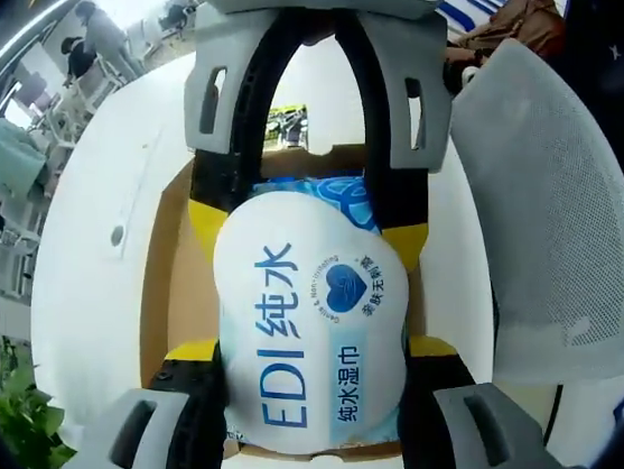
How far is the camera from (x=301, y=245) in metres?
0.089

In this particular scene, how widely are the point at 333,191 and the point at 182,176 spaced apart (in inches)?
9.97

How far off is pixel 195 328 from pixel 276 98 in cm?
40.3

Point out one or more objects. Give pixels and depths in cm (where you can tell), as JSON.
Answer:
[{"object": "open shoe box", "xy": [164, 278], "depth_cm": 26.6}, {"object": "wet wipes pack", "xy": [309, 332], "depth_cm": 8.0}, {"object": "white table", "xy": [93, 256]}]

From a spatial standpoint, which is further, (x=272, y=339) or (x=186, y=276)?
(x=186, y=276)

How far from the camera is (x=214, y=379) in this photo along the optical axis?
0.067 meters

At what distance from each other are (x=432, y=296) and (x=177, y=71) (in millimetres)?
869

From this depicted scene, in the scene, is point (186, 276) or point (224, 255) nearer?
point (224, 255)

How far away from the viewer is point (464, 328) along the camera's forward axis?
0.229m

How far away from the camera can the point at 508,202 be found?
9.44 inches

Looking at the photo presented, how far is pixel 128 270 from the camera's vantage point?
0.306 meters

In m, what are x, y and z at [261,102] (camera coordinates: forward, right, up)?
(0.081, -0.019, 0.052)

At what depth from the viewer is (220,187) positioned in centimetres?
9.0

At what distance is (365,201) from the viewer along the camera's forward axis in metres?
0.094

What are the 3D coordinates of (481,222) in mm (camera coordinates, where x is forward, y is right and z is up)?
(287, 251, 18)

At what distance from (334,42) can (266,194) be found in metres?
0.605

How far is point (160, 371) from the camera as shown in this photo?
0.204 ft

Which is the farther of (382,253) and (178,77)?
(178,77)
